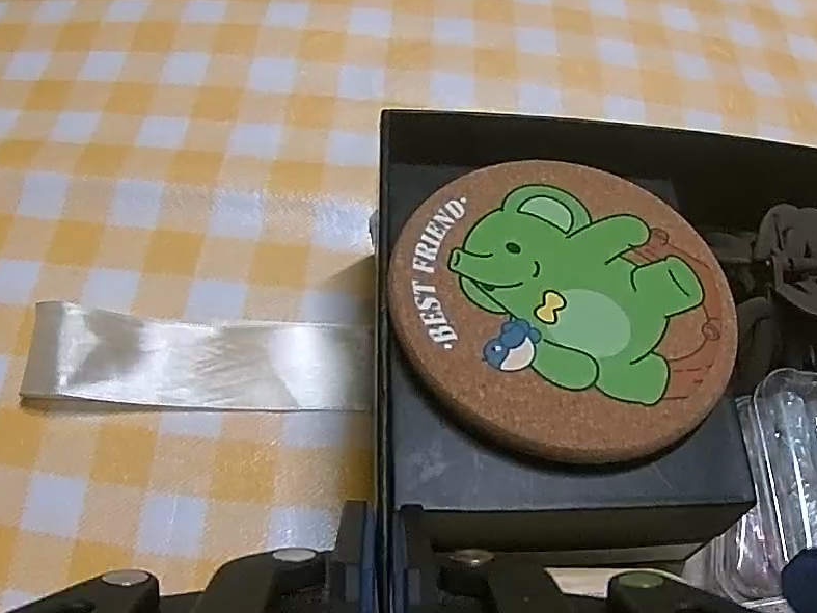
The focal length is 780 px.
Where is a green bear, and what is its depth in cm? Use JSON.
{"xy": [535, 260], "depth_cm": 20.7}
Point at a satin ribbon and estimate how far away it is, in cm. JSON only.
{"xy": [85, 353], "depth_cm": 23.9}
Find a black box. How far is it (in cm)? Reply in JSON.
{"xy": [478, 494], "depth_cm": 17.8}
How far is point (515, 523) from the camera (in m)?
0.181
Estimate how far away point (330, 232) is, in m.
0.279
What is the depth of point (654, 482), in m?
0.181
